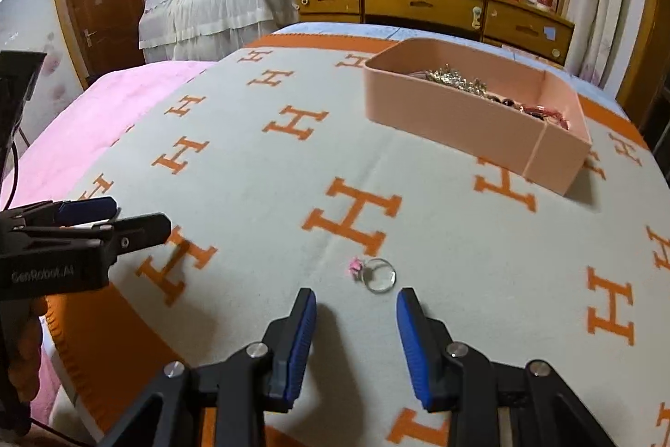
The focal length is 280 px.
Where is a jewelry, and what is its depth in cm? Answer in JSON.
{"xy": [360, 270], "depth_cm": 13.9}
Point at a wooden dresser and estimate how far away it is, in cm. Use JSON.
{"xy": [482, 15], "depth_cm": 75.1}
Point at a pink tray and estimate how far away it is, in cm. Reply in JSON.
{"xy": [545, 153], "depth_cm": 15.3}
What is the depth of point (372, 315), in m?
0.125
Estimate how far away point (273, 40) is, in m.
0.407
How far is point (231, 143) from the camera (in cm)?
21.3
